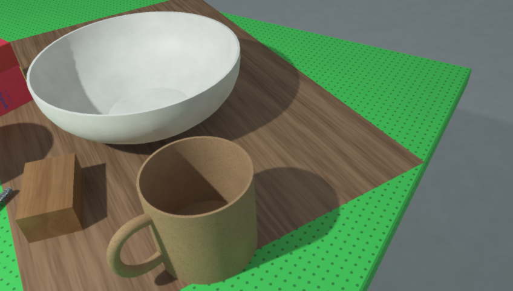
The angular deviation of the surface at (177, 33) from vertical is 20°.
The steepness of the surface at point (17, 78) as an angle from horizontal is 90°.
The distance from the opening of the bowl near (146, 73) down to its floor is 80 mm.
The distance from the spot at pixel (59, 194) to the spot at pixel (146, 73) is 252 mm.
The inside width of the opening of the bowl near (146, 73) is 238 mm.
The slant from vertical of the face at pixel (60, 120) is 8°.
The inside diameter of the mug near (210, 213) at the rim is 89 mm.
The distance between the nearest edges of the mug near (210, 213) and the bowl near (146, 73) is 58 mm.
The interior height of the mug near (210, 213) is 80 mm.
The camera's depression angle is 40°.
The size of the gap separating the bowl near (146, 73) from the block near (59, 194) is 18 mm.
